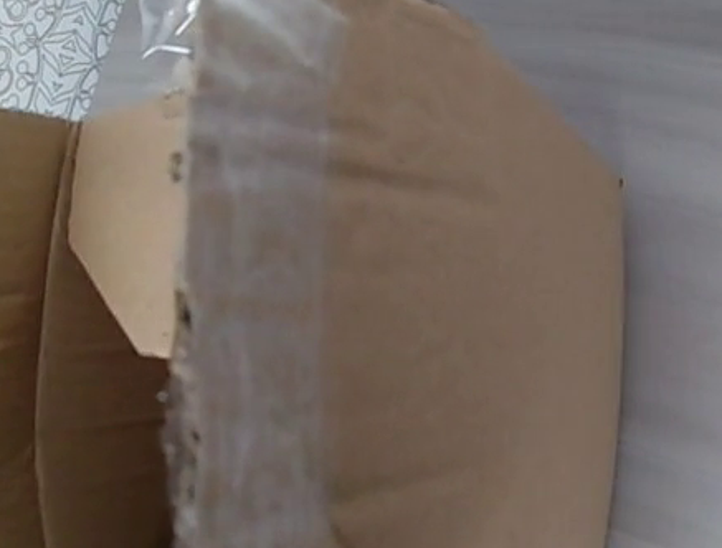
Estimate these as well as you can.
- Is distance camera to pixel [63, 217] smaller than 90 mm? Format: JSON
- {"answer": false}
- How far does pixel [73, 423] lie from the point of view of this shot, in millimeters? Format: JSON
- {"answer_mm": 185}
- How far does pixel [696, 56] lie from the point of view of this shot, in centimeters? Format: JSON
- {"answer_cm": 26.7}
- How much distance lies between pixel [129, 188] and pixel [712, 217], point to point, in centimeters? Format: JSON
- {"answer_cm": 22.1}
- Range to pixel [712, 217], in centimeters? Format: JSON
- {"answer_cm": 25.7}
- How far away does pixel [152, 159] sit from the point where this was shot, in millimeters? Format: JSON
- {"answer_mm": 158}
